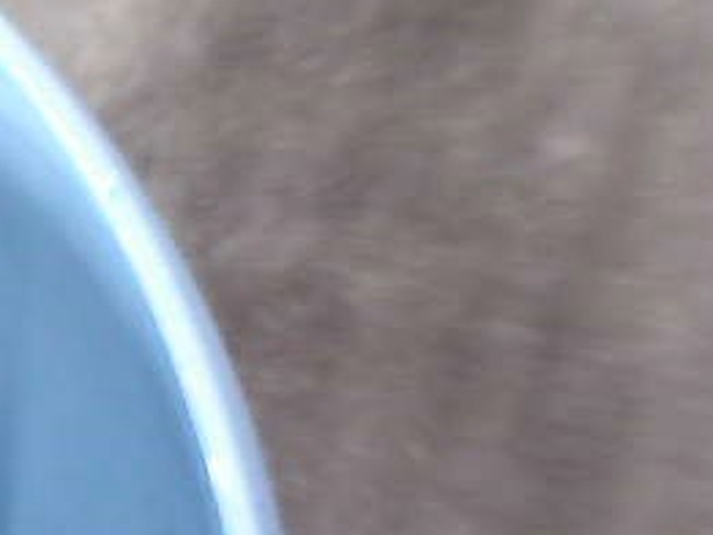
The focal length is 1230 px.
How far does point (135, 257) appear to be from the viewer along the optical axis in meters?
0.110

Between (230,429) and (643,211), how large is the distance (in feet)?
0.403

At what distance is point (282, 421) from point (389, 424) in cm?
2.2

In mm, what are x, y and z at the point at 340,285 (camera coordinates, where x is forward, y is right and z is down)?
(232, -3, 3)

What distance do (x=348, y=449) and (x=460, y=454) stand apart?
0.071 feet

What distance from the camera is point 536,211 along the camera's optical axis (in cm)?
21.9

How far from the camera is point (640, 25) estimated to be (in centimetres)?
22.2

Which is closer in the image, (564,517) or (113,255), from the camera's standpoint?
(113,255)

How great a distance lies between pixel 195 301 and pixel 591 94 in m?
0.130

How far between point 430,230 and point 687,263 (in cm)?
4.7

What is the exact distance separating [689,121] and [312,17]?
0.083 metres

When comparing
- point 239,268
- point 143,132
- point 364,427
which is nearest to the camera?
point 364,427

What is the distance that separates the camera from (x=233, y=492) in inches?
4.05

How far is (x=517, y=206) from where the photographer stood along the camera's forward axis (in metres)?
0.221

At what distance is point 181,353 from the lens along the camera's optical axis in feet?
0.349

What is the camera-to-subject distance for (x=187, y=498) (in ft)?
0.414

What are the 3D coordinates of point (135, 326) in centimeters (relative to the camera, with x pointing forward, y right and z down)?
(12.9, -2.3, 0.6)

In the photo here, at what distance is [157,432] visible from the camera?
0.424 feet

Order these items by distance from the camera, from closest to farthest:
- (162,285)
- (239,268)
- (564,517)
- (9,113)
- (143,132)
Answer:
1. (162,285)
2. (9,113)
3. (564,517)
4. (239,268)
5. (143,132)

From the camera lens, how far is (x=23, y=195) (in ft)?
0.452

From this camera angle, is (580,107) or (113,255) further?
(580,107)

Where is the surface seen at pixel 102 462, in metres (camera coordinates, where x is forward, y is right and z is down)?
(0.133, -0.028, 0.021)
